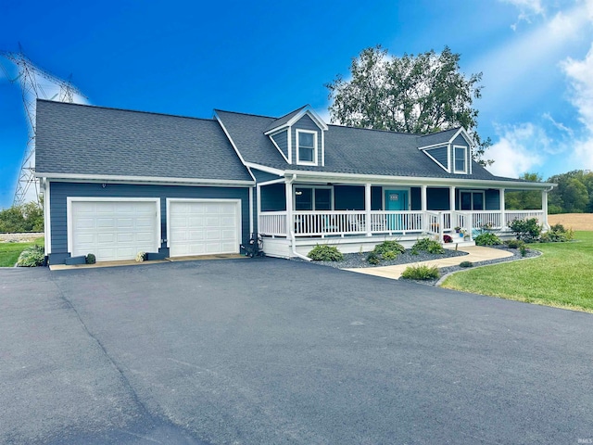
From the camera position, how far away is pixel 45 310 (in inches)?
263

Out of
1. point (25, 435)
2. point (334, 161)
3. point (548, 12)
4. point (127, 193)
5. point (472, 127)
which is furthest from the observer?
point (472, 127)

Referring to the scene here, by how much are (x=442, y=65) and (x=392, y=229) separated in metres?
21.6

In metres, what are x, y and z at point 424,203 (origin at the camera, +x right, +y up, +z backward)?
(5.21, 0.77, -16.61)

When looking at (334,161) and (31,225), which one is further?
(31,225)

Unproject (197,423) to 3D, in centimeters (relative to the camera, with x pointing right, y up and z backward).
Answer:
(-73, -148, -302)

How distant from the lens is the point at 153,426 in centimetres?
297

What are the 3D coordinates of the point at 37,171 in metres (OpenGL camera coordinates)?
(-7.72, 1.53, -12.19)

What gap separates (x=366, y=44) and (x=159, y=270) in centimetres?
2842

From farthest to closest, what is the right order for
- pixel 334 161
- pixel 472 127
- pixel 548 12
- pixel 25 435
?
pixel 472 127 > pixel 548 12 > pixel 334 161 > pixel 25 435

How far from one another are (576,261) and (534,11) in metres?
17.1

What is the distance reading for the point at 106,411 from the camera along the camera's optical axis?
321cm

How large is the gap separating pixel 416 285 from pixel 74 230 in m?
10.6

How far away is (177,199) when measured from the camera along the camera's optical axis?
1454cm

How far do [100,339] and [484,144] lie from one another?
34006 millimetres

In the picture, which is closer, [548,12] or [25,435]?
[25,435]

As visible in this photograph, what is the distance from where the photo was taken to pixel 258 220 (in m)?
15.9

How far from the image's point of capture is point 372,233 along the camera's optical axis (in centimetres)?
1536

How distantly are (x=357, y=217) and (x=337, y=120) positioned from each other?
20.8m

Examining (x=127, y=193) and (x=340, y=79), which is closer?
(x=127, y=193)

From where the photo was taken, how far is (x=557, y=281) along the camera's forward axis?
343 inches

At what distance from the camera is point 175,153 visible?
51.0 feet

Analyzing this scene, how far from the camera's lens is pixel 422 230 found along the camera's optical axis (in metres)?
16.2
